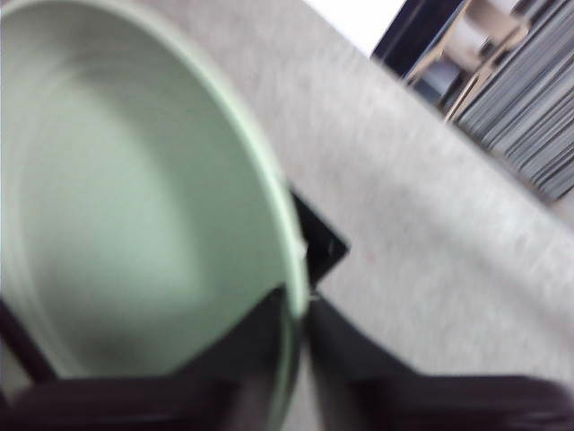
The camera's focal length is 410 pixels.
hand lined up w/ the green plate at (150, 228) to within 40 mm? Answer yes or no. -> no
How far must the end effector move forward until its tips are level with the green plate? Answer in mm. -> 45 mm
